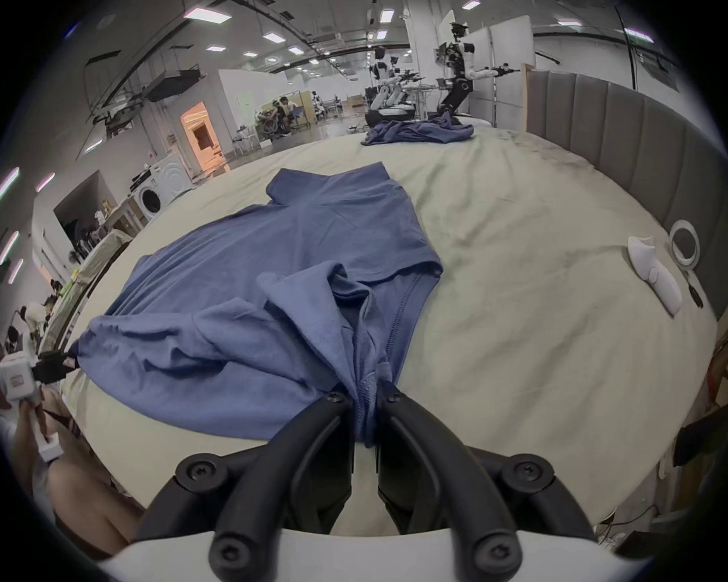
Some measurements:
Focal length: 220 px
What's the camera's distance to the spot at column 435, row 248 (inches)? 8.2 in or so.
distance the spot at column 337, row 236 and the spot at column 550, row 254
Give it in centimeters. 23.9 cm
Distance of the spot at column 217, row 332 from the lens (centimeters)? 13.8 cm from the camera.
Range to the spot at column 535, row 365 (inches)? Close to 4.6 in.
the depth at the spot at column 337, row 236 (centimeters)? 24.2 cm, roughly.
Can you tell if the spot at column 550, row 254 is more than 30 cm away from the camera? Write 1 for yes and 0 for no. 0
